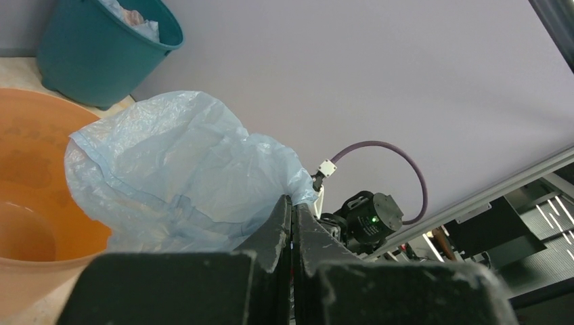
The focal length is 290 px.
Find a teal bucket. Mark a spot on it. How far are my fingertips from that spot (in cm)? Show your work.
Where the fingertips would meet: pixel (291, 200), depth: about 14.9 cm
Teal bucket: pixel (96, 55), depth: about 61.7 cm
Ahead = object depth - fingertip depth = 61.7 - 14.9 = 46.8 cm
Right of the fingertips: about -41.7 cm
Down from the fingertips: about -24.7 cm
Straight-line distance = sqrt(ahead^2 + right^2 + down^2) = sqrt(46.8^2 + (-41.7)^2 + (-24.7)^2) = 67.4 cm
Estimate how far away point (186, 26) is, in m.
0.829
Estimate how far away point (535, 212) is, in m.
4.093
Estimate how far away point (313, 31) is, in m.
0.761
